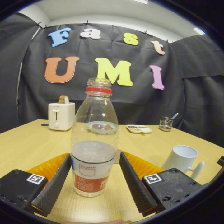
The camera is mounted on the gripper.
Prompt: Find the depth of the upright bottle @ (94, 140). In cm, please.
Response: About 10.5 centimeters

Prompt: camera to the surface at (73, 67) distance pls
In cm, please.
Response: About 73.5 centimeters

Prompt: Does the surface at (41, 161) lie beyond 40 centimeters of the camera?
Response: No

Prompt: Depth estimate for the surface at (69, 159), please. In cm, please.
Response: About 12.2 centimeters

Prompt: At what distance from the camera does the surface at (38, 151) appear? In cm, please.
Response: About 23.3 centimeters

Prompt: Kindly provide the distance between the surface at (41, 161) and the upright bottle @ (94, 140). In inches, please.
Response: About 8.6 inches

